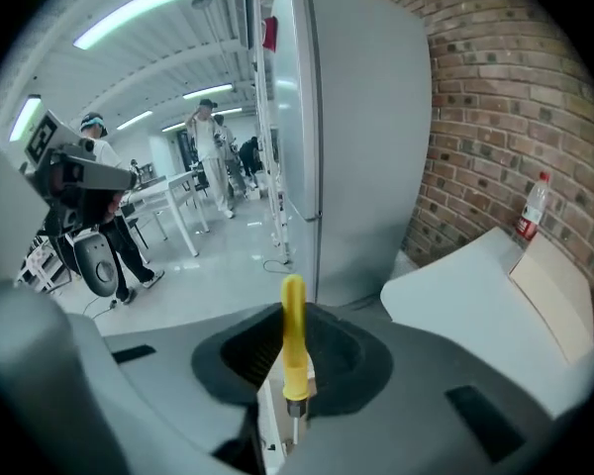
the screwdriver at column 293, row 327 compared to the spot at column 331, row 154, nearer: The screwdriver at column 293, row 327.
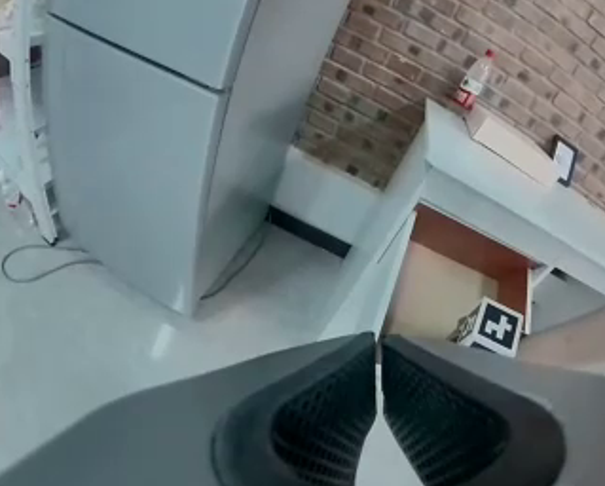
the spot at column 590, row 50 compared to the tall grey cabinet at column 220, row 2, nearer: The tall grey cabinet at column 220, row 2.
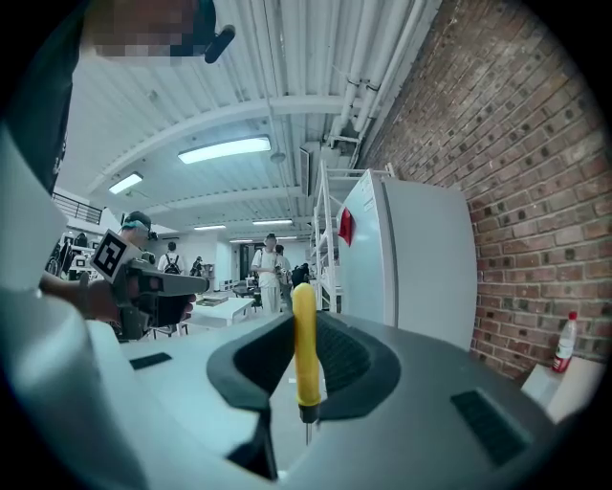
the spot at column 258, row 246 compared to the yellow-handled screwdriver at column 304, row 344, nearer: The yellow-handled screwdriver at column 304, row 344.
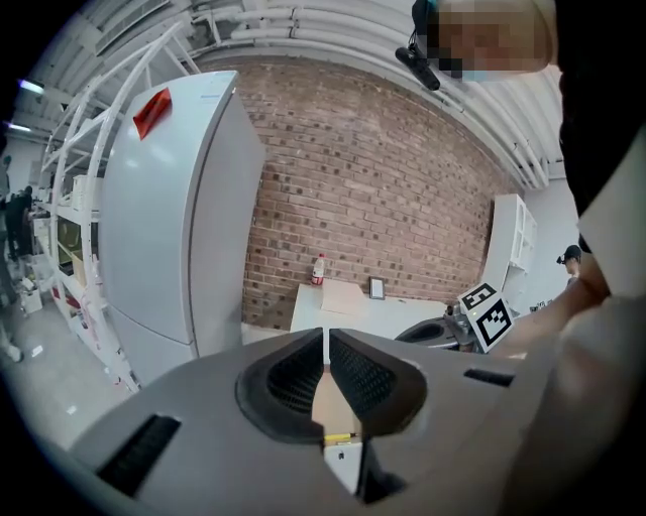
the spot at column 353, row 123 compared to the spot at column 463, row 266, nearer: The spot at column 353, row 123.
